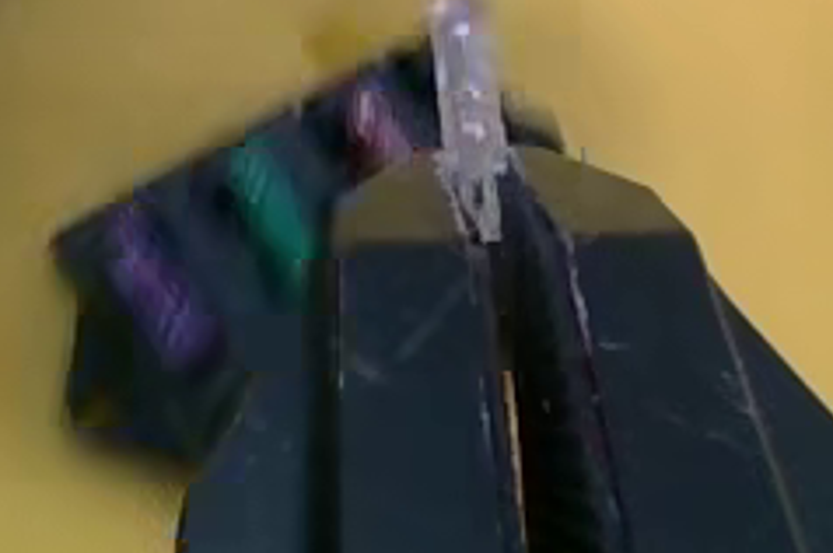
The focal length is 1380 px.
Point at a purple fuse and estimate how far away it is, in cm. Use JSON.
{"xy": [159, 299], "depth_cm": 17.4}
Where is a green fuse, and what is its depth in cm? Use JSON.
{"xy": [267, 204], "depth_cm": 17.7}
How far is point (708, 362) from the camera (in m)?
0.071
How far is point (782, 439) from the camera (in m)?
0.068
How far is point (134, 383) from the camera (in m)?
0.177
